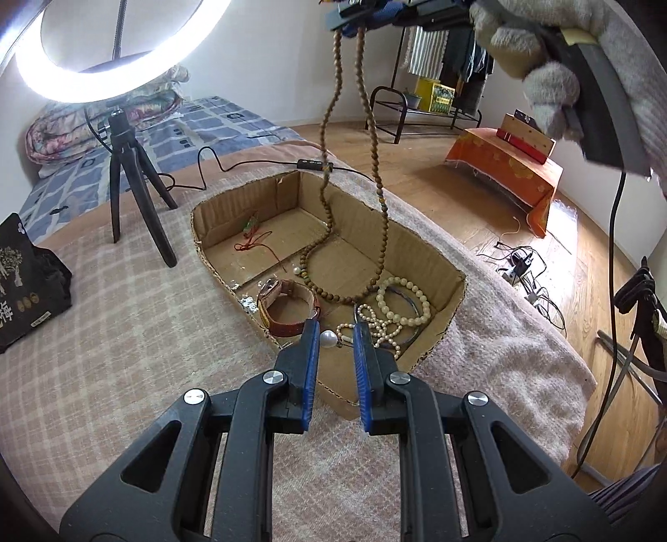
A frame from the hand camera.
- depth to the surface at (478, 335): 26 cm.
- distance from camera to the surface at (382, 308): 25 cm.
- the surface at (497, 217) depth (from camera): 114 cm.
